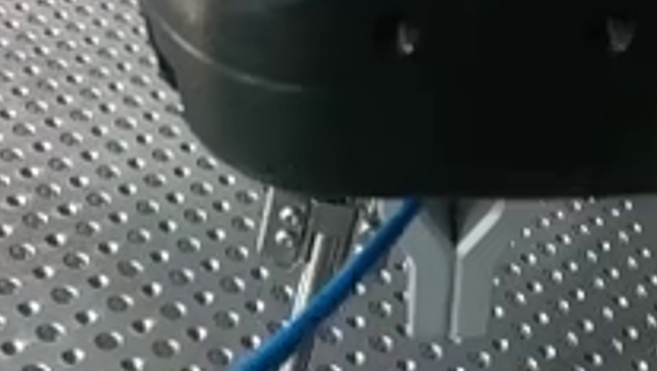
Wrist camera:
Give the 3D distance separating the surface at (528, 318) and the surface at (36, 309). I need it in millimeters. Just the number.

196

What's the camera's distance to the surface at (112, 328)? I need it in millimeters. Just the number.

351

Check: the surface at (1, 134) nearer than 890 millimeters to camera?

Yep

From the camera's viewpoint, is the surface at (528, 318) closer in than the surface at (93, 80)?

Yep

Could you check if the surface at (338, 318) is closer to the camera than 300 millimeters?

Nope

camera to the surface at (36, 309) distance pls
I need it in millimeters. Just the number.

354

